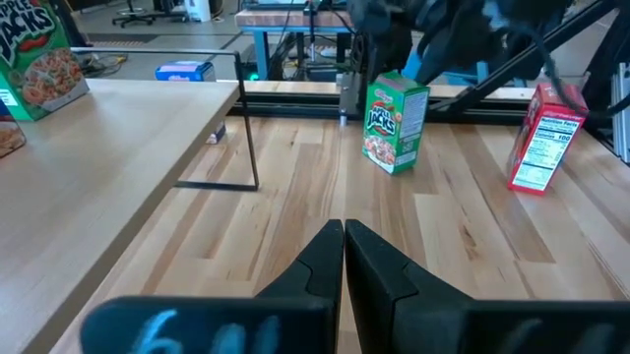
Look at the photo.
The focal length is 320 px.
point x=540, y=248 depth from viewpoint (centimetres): 34.0
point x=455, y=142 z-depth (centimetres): 52.1
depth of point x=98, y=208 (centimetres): 18.3
